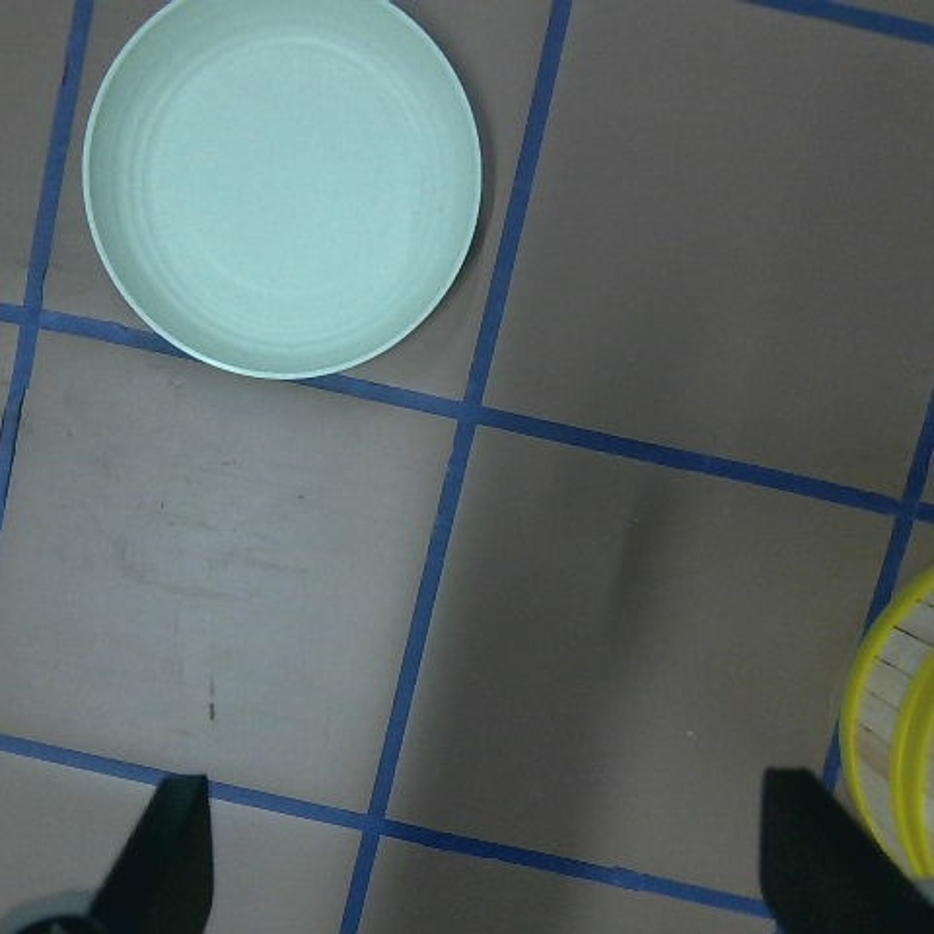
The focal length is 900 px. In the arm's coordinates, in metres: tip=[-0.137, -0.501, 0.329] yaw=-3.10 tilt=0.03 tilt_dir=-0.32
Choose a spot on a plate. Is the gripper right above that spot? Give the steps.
Plate: at (281, 166)
Going straight down, the gripper lands at: (449, 516)
Gap right in the image ≈ -0.086 m
Gap up in the image ≈ 0.187 m
Image right, in the arm's axes = (cos(yaw), sin(yaw)) = (cos(-3.10), sin(-3.10)) = (-0.999, -0.042)
Image up, in the arm's axes = (-sin(yaw), cos(yaw)) = (0.042, -0.999)
Move = gap right * image right + gap up * image up = -0.086 * (-0.999, -0.042) + 0.187 * (0.042, -0.999) = (0.094, -0.183) m
Goal = tip + move = (-0.137, -0.501) + (0.094, -0.183) = (-0.043, -0.684) m
Distance to move = sqrt(0.094^2 + (-0.183)^2) = 0.206 m
Lined up (within 0.02 m)? 0.206 >= 0.02, so no
